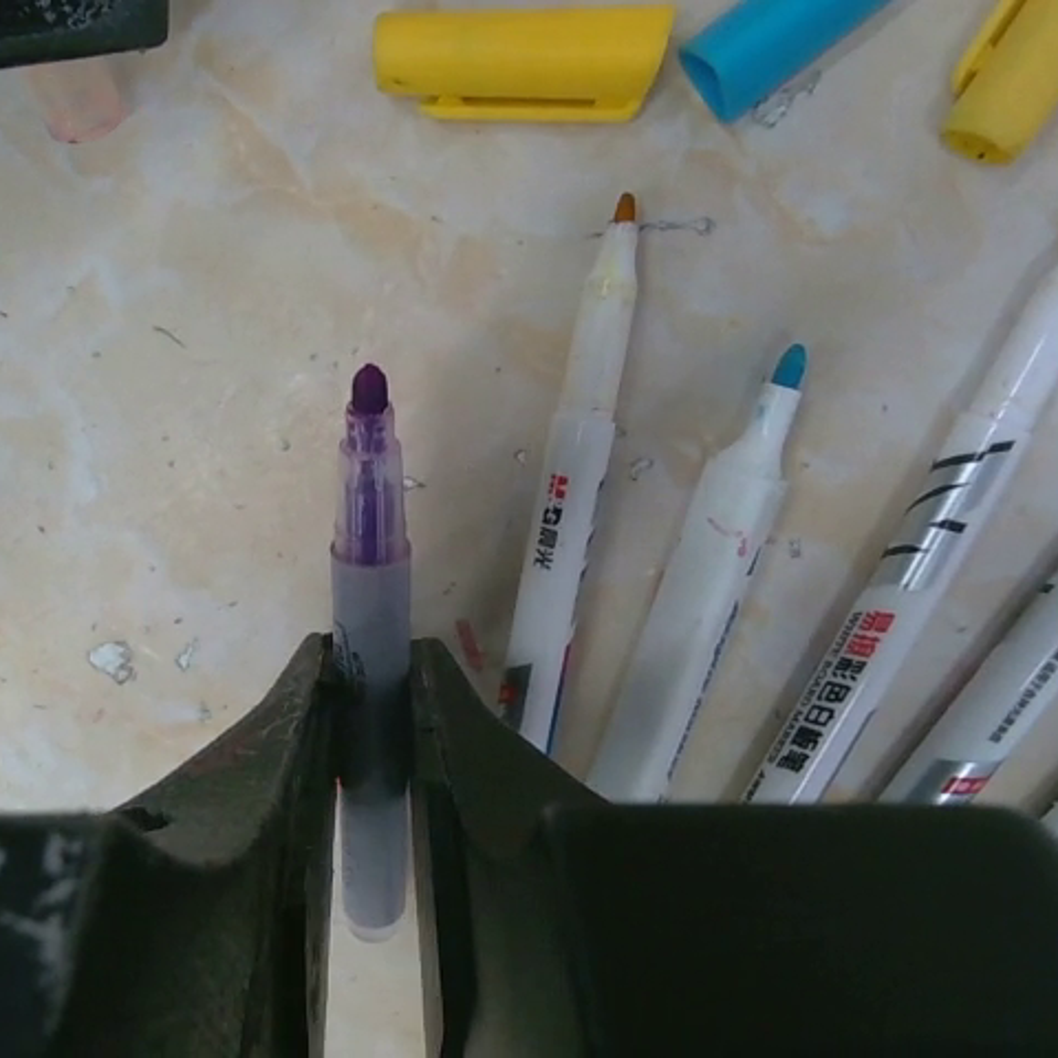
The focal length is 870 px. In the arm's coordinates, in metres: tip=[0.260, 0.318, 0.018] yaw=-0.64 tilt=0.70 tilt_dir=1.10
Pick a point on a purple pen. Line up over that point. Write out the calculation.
Purple pen: pixel (371, 549)
Where the gripper would land: (381, 653)
Gap right in the image ≈ 0.002 m
Gap up in the image ≈ 0.024 m
Image right, in the arm's axes = (cos(yaw), sin(yaw)) = (cos(-0.64), sin(-0.64)) = (0.802, -0.597)
Image up, in the arm's axes = (-sin(yaw), cos(yaw)) = (0.597, 0.802)
Move = gap right · image right + gap up · image up = 0.002 · (0.802, -0.597) + 0.024 · (0.597, 0.802) = (0.016, 0.018) m
Goal = tip + move = (0.260, 0.318) + (0.016, 0.018) = (0.276, 0.336) m
Distance to move = √(0.016² + 0.018²) = 0.024 m
Lined up before moving (within 0.02 m)? 0.024 ≥ 0.02, so no
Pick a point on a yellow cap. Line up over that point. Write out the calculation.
Yellow cap: pixel (576, 65)
Where the gripper would land: (381, 653)
Gap right in the image ≈ 0.028 m
Gap up in the image ≈ 0.090 m
Image right, in the arm's axes = (cos(yaw), sin(yaw)) = (cos(-0.64), sin(-0.64)) = (0.802, -0.597)
Image up, in the arm's axes = (-sin(yaw), cos(yaw)) = (0.597, 0.802)
Move = gap right · image right + gap up · image up = 0.028 · (0.802, -0.597) + 0.090 · (0.597, 0.802) = (0.076, 0.055) m
Goal = tip + move = (0.260, 0.318) + (0.076, 0.055) = (0.336, 0.373) m
Distance to move = √(0.076² + 0.055²) = 0.094 m
Lined up before moving (within 0.02 m)? 0.094 ≥ 0.02, so no
